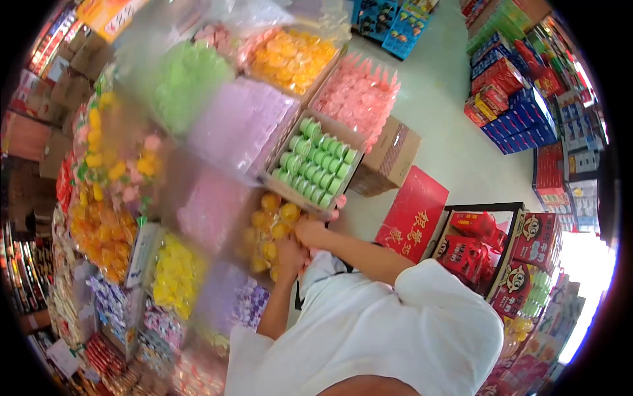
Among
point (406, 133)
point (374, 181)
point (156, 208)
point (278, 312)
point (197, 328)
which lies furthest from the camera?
point (374, 181)

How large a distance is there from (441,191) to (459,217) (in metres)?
0.344

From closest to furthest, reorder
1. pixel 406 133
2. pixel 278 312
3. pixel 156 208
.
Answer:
pixel 278 312 < pixel 156 208 < pixel 406 133

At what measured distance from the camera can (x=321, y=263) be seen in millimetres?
579

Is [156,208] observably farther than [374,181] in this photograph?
No

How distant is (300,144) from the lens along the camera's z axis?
706 mm

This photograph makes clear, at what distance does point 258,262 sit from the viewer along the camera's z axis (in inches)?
26.48

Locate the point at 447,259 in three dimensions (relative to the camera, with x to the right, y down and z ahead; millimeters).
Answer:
(1022, 451, 1139)

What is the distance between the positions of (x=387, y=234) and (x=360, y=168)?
0.666 m

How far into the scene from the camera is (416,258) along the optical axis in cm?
145.6

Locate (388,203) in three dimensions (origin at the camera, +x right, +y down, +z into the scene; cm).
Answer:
(62.3, 5.4, 142.9)

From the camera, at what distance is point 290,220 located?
2.289 feet

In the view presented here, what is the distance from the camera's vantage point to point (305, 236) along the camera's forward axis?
56.3cm

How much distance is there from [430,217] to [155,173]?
1.807 metres

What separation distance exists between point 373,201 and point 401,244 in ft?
1.455

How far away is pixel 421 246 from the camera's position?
56.65 inches

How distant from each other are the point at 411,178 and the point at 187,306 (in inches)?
65.61

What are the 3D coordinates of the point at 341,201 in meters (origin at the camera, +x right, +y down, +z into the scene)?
(0.120, 0.018, 0.655)

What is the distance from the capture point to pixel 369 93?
2.368 ft

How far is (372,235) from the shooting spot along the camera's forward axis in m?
1.394

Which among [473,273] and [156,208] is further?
[473,273]

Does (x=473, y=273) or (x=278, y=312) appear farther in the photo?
(x=473, y=273)

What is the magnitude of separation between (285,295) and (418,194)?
1406mm
